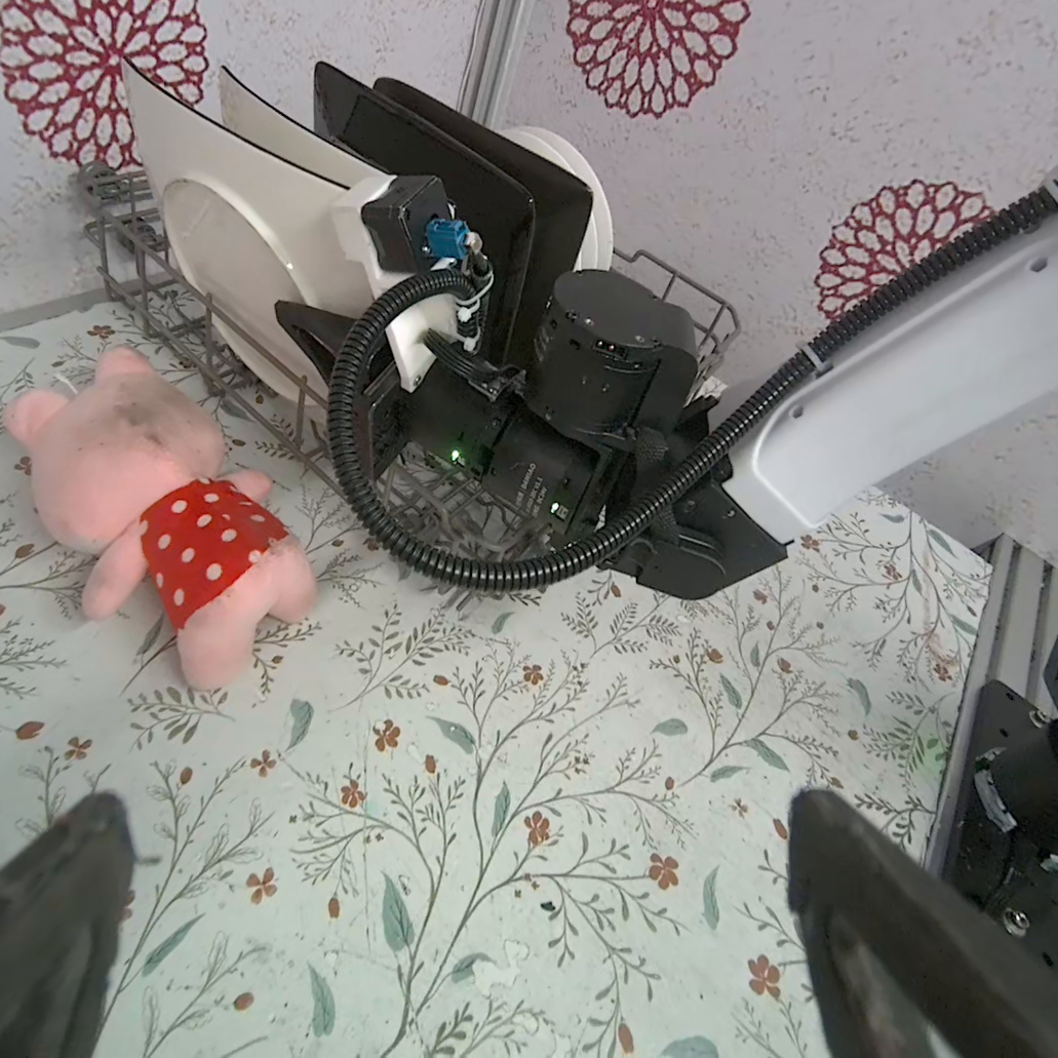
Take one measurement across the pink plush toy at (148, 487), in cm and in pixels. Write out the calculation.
True size ~ 18.1 cm
Opposite edges: (95, 381), (240, 670)
Size in the image = sqrt((240 - 95)**2 + (670 - 381)**2) = 323 px
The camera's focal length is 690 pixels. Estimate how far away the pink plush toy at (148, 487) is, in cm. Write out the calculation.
Depth = focal length * true size / size in the image = 690 * 18.1 / 323 = 38.7 cm
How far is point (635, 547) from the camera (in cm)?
33.8
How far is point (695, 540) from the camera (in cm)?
33.1
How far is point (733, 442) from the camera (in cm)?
31.7
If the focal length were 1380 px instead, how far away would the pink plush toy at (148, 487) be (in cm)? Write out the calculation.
Depth = focal length * true size / size in the image = 1380 * 18.1 / 323 = 77.3 cm
